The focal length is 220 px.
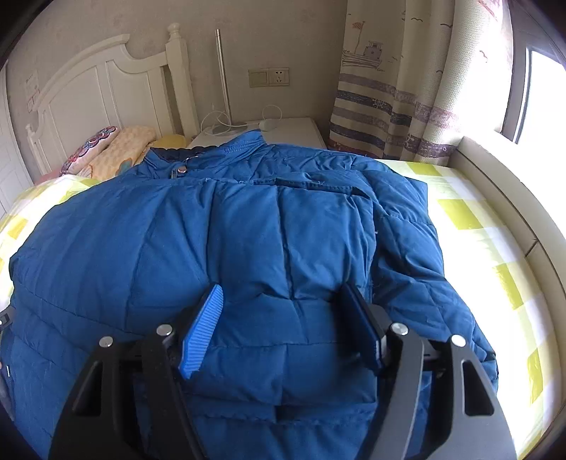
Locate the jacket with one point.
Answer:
[212, 230]

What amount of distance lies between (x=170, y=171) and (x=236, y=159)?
3.68 inches

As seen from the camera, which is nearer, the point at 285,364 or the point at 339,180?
the point at 285,364

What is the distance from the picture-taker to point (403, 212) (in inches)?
6.28

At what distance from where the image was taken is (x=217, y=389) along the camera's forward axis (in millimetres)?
82

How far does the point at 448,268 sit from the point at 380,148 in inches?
21.88

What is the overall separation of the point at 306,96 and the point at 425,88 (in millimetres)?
696

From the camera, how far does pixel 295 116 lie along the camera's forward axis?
2.873 ft

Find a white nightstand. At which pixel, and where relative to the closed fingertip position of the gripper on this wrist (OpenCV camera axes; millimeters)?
(290, 131), offset (31, -424, 626)

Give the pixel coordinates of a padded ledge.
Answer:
(502, 191)

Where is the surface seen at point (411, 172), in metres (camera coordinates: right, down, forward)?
(0.199, -0.095, 0.282)

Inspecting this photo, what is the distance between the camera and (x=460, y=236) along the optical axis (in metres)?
0.191

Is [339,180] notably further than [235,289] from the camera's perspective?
Yes

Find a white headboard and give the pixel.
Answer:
(99, 88)

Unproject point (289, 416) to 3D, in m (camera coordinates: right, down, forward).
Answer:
(0.003, 0.084, 0.075)

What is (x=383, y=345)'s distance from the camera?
67 millimetres

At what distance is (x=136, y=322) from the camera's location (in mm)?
106

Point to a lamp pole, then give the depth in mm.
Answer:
[223, 78], 724 mm

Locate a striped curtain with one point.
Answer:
(389,99)

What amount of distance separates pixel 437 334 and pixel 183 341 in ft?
0.408

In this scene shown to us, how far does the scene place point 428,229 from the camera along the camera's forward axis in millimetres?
149

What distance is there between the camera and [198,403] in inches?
3.08

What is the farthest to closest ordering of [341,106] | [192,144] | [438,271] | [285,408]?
[192,144], [341,106], [438,271], [285,408]
